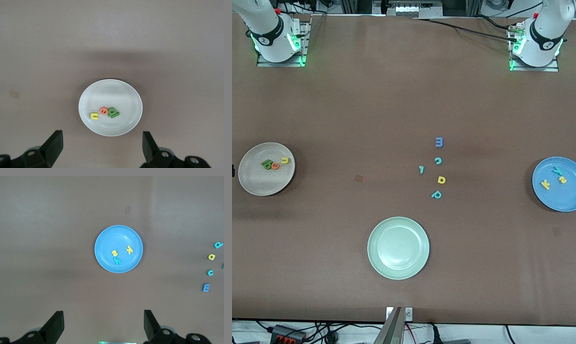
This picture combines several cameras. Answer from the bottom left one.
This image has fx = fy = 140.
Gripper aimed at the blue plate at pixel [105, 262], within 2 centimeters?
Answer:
no
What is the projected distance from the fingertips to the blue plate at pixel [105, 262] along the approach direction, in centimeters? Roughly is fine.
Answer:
Around 42 centimeters forward.
